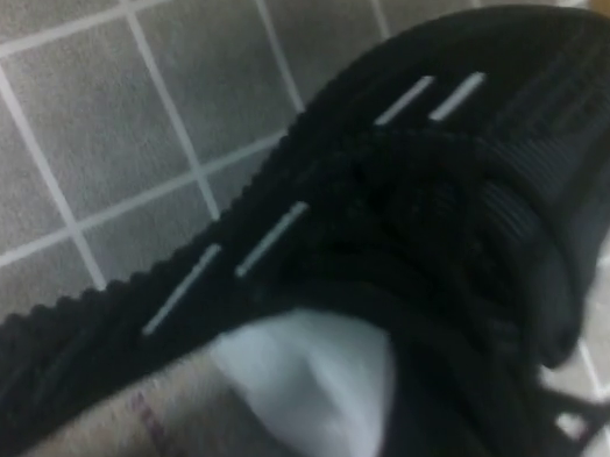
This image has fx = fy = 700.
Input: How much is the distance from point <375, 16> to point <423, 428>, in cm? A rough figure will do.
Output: ~18 centimeters
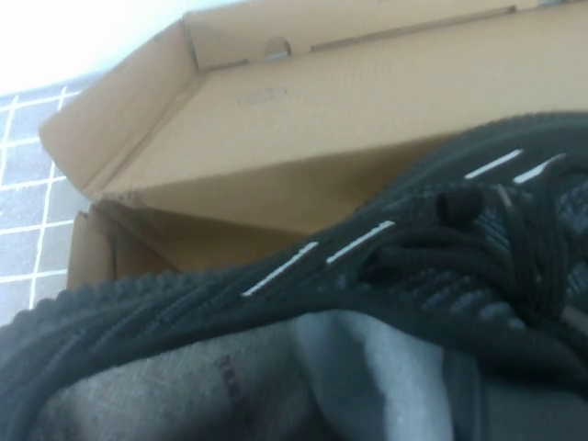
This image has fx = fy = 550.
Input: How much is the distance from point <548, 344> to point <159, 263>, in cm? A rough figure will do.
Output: ~26 centimeters
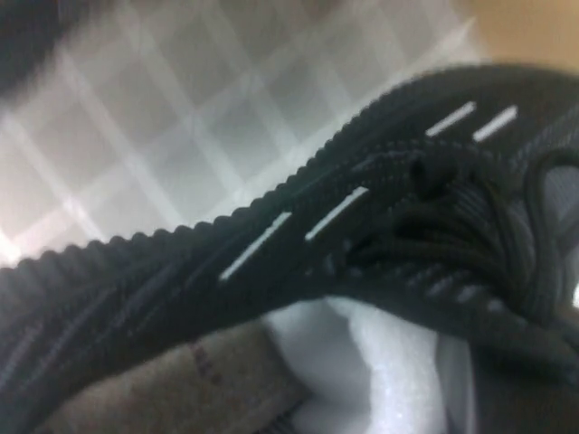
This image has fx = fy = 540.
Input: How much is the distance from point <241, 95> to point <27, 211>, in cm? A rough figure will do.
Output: ~14 centimeters
